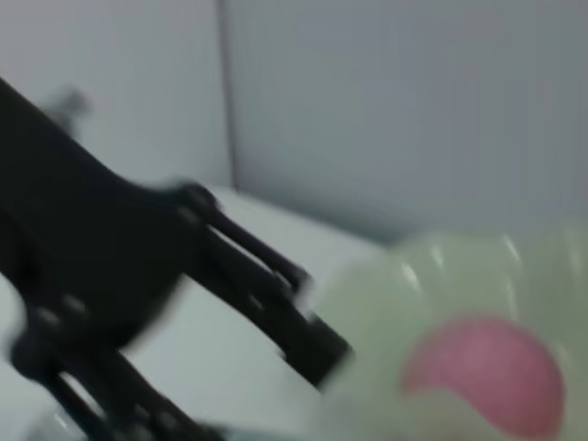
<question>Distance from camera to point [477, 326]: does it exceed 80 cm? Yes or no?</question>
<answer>No.</answer>
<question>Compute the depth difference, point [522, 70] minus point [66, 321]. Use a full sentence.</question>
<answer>Taking point [66, 321] as the reference, point [522, 70] is farther away by 34.9 cm.</answer>
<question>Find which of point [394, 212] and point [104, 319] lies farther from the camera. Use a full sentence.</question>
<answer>Looking at point [394, 212] and point [104, 319], the one further back is point [394, 212].</answer>
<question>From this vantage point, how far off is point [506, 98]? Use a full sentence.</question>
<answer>From where the picture was taken, point [506, 98] is about 67.8 cm away.</answer>
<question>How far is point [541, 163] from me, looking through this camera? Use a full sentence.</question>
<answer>Measured from the camera, point [541, 163] is 66.6 cm away.</answer>
